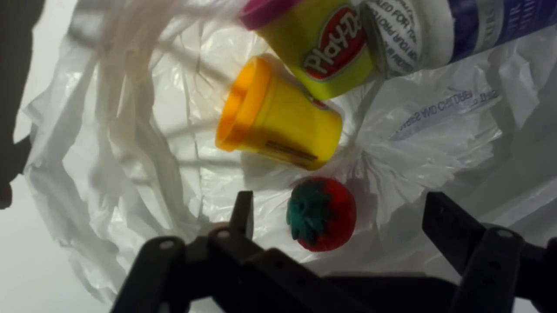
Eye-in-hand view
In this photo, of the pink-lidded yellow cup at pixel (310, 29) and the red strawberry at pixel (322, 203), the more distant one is the red strawberry.
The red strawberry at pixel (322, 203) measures 1.7in across.
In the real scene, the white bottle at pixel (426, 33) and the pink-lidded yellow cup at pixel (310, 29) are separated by 2.0in, point to point.
